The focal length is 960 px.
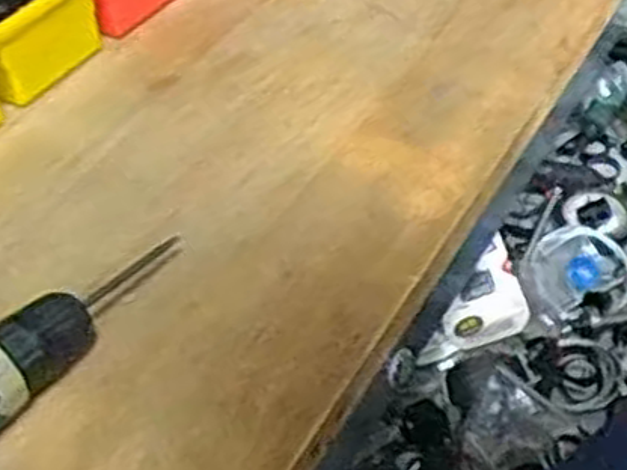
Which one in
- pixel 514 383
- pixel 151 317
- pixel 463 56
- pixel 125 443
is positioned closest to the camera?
pixel 125 443

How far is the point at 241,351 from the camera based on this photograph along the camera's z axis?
0.538 metres

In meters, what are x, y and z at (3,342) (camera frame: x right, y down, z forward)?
(-0.155, 0.054, 0.507)

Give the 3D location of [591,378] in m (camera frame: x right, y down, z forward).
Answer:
(0.201, 0.104, 0.691)

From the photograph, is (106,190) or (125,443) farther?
(106,190)

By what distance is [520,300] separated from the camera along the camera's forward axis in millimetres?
717

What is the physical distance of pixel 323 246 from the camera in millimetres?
590

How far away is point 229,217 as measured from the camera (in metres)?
0.615

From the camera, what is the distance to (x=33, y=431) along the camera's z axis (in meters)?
0.514

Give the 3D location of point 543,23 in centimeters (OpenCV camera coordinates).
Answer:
(18.1, -16.7, 73.8)

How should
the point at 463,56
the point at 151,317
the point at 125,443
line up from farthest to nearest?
the point at 463,56
the point at 151,317
the point at 125,443

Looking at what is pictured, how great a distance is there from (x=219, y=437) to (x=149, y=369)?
61 millimetres

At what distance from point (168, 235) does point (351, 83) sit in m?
0.190

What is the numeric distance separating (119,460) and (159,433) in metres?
0.022

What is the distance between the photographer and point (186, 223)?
61.4 centimetres

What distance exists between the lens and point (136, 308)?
1.848 feet

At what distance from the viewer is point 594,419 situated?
66.7 centimetres

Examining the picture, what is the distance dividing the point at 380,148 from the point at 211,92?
0.466 ft

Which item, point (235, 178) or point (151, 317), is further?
point (235, 178)

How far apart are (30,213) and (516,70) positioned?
35.4cm

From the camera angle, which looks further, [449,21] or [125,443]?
[449,21]

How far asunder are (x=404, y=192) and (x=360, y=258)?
63mm

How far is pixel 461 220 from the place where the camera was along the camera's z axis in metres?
0.600
